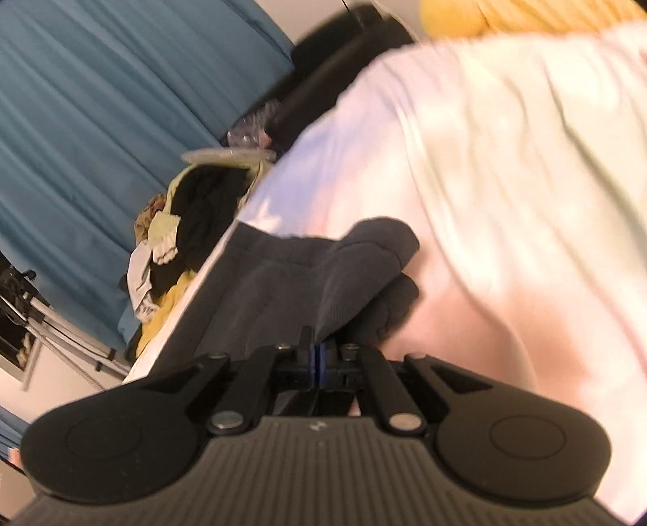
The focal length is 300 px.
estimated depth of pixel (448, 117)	25.3 cm
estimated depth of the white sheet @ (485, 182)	19.0 cm
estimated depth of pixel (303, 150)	41.3 cm
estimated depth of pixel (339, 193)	29.8 cm
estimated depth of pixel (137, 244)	106.1 cm
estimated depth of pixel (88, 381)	115.0 cm
